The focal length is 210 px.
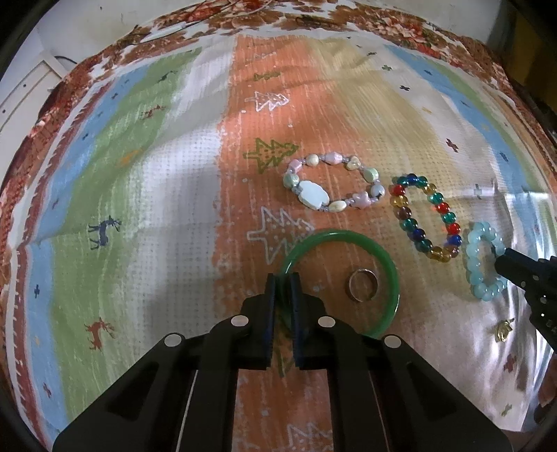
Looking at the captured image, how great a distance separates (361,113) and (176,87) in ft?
0.757

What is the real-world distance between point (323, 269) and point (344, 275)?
0.50 inches

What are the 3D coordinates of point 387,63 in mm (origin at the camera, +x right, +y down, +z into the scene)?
(175, -276, 241)

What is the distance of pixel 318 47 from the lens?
253 mm

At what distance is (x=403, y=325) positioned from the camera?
0.105 meters

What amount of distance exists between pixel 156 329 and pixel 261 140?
6.11 inches

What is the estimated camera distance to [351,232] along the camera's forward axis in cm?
12.8

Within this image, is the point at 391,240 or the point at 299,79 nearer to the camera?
the point at 391,240

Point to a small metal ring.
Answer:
[363,284]

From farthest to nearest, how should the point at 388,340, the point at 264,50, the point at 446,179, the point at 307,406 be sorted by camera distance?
the point at 264,50
the point at 446,179
the point at 307,406
the point at 388,340

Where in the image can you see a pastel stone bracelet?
(334,186)

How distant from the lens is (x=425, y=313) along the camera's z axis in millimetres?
106

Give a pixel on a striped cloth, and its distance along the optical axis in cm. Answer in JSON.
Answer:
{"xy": [166, 194], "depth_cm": 14.1}

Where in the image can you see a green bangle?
[379,250]

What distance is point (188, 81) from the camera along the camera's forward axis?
0.212 metres

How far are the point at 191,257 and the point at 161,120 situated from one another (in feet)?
0.543

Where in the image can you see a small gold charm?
(502, 331)

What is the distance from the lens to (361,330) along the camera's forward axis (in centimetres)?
10.6

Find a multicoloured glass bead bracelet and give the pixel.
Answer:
(426,217)

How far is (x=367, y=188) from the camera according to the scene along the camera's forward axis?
0.464 ft

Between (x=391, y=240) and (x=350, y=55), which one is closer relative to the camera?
(x=391, y=240)

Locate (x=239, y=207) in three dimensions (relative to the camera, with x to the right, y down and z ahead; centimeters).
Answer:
(-2.8, -1.5, 13.8)

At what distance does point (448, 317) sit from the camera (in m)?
0.102
